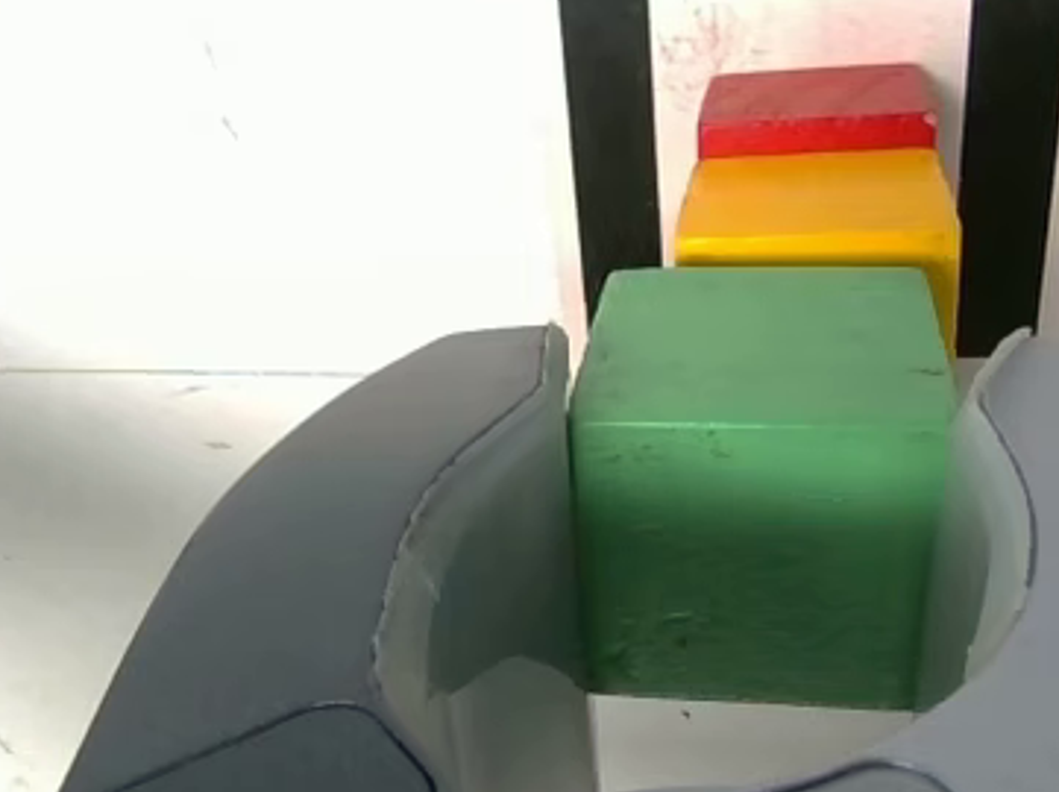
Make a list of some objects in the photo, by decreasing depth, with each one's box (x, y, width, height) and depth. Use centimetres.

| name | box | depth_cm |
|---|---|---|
| red block | [698, 65, 238, 96] | 19.4 |
| yellow block | [675, 150, 284, 202] | 16.4 |

